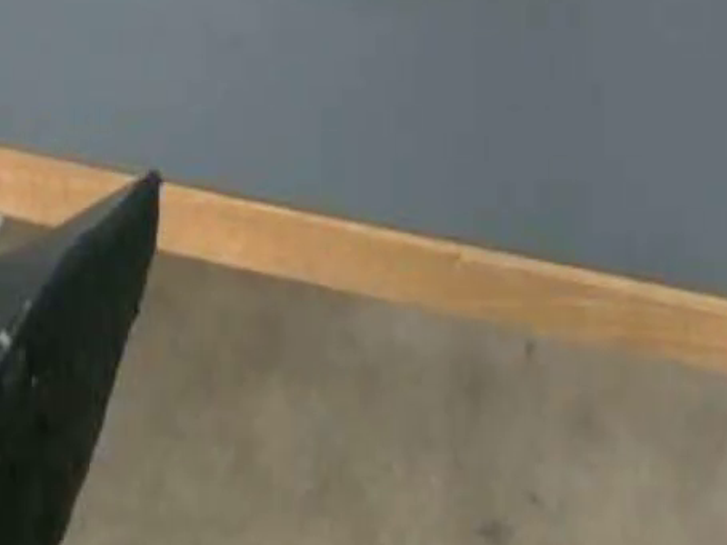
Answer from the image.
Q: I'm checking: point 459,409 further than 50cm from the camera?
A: yep
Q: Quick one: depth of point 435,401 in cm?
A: 108.4cm
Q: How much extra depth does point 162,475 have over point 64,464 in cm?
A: 85.9cm
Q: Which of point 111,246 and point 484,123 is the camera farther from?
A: point 484,123
